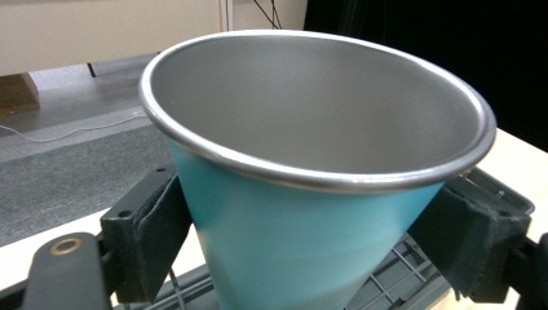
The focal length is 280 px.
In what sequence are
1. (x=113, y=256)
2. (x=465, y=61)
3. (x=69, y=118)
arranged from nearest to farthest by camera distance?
(x=113, y=256) → (x=465, y=61) → (x=69, y=118)

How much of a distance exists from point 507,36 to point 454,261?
0.913 metres

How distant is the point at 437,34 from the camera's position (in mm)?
879

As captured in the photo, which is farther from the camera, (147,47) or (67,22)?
(147,47)

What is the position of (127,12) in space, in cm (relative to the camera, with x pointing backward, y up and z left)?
(-114.3, 58.8, 60.3)

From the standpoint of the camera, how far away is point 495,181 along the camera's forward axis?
0.166 metres

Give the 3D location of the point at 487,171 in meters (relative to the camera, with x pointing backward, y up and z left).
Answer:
(-0.327, -0.019, -0.251)

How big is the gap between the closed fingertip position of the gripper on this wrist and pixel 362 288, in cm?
13.2

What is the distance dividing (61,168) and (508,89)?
1.578m

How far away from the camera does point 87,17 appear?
109.2 centimetres

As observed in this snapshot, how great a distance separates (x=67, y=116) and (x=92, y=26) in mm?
552

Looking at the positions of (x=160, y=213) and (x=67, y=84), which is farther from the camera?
(x=67, y=84)

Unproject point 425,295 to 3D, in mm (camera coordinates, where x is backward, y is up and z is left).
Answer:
(-203, -102, -111)

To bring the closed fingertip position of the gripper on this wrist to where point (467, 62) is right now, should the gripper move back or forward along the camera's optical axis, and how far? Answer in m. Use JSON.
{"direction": "forward", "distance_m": 0.705}

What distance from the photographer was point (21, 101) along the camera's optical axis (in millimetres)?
1423

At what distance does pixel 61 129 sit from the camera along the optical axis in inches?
53.02

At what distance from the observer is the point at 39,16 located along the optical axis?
3.364 ft

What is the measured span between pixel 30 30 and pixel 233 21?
82.1 centimetres

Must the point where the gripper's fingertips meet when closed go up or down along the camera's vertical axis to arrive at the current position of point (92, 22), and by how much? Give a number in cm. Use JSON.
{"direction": "up", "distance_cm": 53.8}

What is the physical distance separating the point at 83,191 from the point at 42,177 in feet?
0.685

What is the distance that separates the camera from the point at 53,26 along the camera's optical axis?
3.485ft

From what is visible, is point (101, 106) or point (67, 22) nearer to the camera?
point (67, 22)

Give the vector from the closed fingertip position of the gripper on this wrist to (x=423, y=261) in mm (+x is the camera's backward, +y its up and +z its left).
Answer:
(-97, -73, -103)

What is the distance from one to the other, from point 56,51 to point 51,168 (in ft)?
1.567

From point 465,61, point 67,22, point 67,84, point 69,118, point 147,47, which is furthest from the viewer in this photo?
point 67,84

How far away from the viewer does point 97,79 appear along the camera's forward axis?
1727mm

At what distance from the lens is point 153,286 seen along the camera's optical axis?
0.239ft
